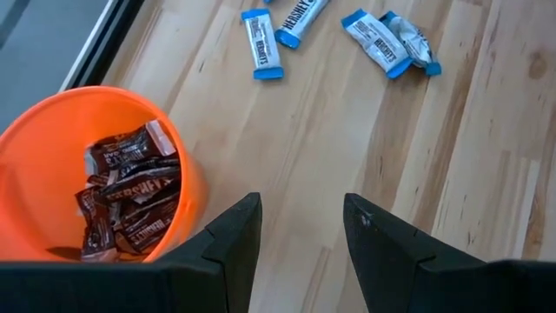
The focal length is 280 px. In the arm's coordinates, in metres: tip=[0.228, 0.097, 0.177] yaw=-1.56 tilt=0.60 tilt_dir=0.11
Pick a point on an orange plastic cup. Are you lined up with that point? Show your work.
Orange plastic cup: pixel (52, 130)
Spot straight below the gripper: (303, 221)
Offset right in the picture ≈ -0.198 m
Offset up in the picture ≈ 0.069 m
Picture right, in the arm's axes = (cos(yaw), sin(yaw)) = (cos(-1.56), sin(-1.56)) = (0.011, -1.000)
Picture up, in the arm's axes = (-sin(yaw), cos(yaw)) = (1.000, 0.011)
Move = offset right · picture right + offset up · picture up = -0.198 · (0.011, -1.000) + 0.069 · (1.000, 0.011) = (0.067, 0.199) m
New position = tip + move = (0.228, 0.097) + (0.067, 0.199) = (0.295, 0.296) m
Distance to move = √(0.067² + 0.199²) = 0.210 m
Lined up (within 0.02 m)? 0.210 ≥ 0.02, so no
